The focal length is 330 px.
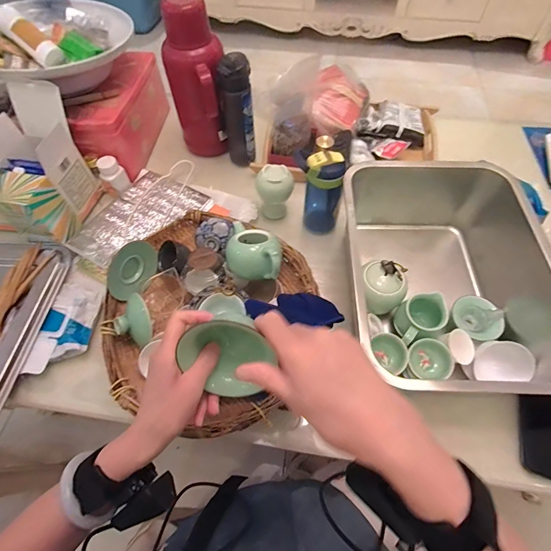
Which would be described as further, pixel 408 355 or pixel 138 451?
pixel 408 355

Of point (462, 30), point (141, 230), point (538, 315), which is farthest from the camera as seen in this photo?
point (462, 30)

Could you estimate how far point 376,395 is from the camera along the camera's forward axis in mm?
224

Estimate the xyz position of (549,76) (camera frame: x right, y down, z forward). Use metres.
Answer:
(1.622, -1.179, 1.968)

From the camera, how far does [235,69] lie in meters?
0.620

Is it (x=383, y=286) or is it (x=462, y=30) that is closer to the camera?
(x=383, y=286)

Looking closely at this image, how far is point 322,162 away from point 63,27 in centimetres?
67.7

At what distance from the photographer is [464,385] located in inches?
15.41

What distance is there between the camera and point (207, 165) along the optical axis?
2.594ft

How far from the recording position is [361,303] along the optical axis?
450mm

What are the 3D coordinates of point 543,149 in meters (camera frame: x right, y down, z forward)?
(0.669, -0.316, 0.831)

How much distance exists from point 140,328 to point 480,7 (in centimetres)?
245.1

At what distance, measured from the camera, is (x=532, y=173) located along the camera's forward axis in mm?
819

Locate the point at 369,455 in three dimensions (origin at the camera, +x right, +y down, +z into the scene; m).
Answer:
(0.060, 0.114, 0.212)

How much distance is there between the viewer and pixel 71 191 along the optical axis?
2.179 ft

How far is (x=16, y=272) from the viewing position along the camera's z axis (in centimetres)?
60.5

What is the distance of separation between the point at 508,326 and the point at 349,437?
473 mm

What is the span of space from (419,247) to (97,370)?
639 mm

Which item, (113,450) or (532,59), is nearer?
(113,450)

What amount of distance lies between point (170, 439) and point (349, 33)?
2459mm

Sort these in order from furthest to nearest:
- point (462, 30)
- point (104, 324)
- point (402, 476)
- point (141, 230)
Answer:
point (462, 30) → point (141, 230) → point (104, 324) → point (402, 476)

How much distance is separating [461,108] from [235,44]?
4.810 feet

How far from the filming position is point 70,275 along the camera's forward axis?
0.629m
